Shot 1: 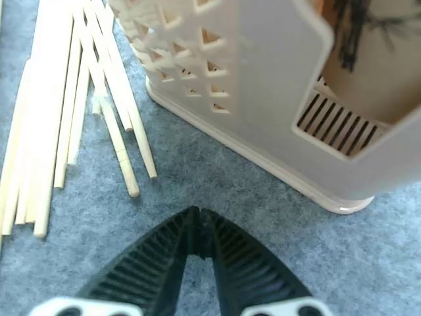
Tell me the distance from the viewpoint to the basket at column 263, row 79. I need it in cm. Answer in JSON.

{"answer_cm": 9.4}

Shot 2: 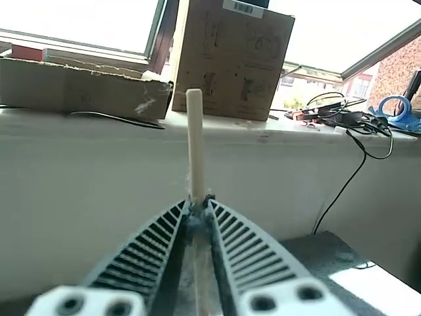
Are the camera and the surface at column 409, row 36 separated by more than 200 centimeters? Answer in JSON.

{"answer": false}

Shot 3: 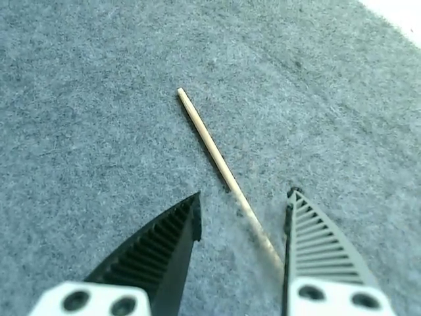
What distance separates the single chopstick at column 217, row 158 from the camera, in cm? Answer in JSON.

{"answer_cm": 19.2}

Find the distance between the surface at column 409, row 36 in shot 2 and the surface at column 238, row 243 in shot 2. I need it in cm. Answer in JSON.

{"answer_cm": 124.2}

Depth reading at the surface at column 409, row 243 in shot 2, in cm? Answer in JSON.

{"answer_cm": 99.2}

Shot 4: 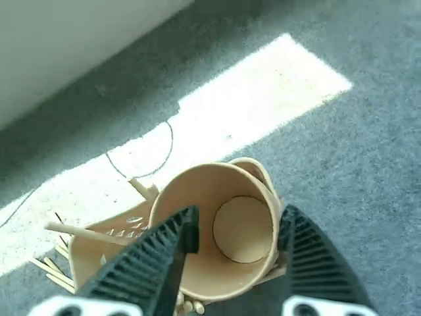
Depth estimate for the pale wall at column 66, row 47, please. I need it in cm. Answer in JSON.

{"answer_cm": 41.5}

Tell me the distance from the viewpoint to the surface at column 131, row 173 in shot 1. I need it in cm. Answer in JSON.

{"answer_cm": 16.0}

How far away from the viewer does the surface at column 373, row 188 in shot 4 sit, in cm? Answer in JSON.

{"answer_cm": 31.4}

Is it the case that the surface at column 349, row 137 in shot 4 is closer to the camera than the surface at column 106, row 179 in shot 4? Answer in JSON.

{"answer": true}

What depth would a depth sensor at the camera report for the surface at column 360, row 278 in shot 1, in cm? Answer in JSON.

{"answer_cm": 14.5}

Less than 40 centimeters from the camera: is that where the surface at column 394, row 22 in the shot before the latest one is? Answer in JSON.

{"answer": true}

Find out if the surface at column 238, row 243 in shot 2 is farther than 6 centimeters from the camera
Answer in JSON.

{"answer": true}

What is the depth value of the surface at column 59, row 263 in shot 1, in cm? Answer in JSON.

{"answer_cm": 15.1}

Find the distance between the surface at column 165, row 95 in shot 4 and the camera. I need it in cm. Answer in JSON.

{"answer_cm": 41.8}

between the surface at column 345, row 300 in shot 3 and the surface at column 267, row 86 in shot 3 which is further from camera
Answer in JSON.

{"answer": "surface at column 267, row 86 in shot 3"}

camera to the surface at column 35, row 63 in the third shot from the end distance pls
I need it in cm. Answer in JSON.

{"answer_cm": 32.2}

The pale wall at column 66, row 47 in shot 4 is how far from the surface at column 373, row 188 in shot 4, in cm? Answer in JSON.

{"answer_cm": 43.2}

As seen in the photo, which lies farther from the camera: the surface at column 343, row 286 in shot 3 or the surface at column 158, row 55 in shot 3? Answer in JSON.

{"answer": "surface at column 158, row 55 in shot 3"}

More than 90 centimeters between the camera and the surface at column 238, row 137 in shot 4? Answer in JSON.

{"answer": false}

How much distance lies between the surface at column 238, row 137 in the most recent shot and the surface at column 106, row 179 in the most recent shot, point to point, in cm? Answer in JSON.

{"answer_cm": 18.8}

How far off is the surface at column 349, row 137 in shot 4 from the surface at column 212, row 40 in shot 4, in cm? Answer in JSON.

{"answer_cm": 22.9}

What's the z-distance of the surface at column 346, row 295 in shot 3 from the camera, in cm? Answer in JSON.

{"answer_cm": 7.2}

